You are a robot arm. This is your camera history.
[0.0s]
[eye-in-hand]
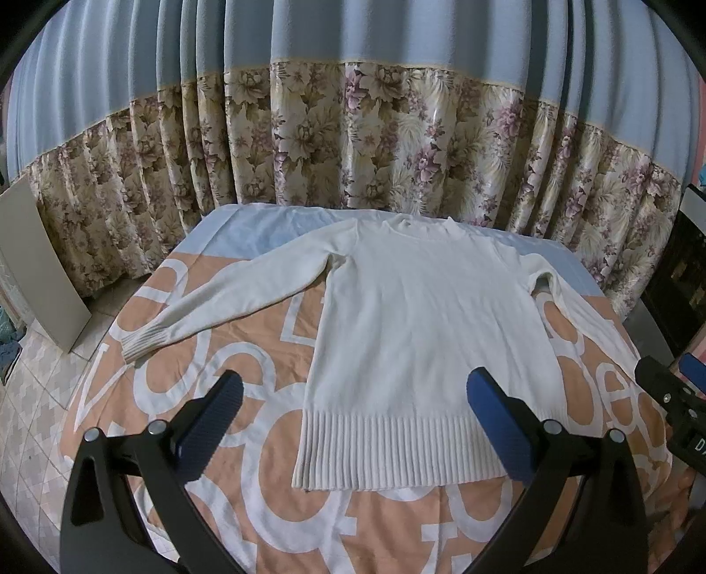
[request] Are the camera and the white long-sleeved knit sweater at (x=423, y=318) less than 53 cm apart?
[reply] yes
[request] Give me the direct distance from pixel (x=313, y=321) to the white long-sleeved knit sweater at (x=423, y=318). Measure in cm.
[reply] 16.1 cm
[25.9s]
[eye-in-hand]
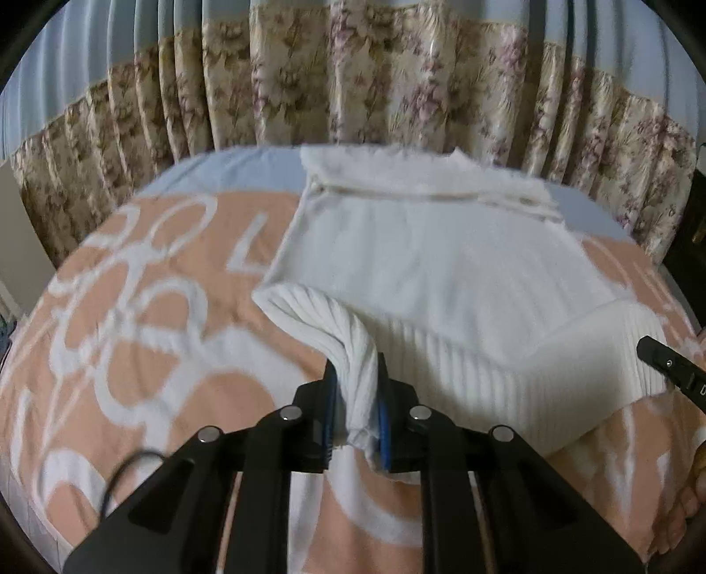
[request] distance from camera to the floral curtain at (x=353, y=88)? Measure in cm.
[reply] 56.8 cm
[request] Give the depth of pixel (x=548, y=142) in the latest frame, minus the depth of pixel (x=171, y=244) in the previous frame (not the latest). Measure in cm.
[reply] -44.2 cm
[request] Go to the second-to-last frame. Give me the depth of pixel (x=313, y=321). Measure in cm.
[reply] 38.7 cm
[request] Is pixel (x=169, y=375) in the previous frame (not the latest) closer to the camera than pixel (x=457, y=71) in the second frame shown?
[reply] yes
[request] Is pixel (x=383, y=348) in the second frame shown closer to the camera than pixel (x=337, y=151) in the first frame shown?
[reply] yes
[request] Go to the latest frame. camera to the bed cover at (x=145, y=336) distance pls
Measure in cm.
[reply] 17.2 cm
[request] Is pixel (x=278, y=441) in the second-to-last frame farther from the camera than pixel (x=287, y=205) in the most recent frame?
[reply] no
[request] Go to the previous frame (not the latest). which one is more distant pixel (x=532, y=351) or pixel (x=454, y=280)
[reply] pixel (x=454, y=280)
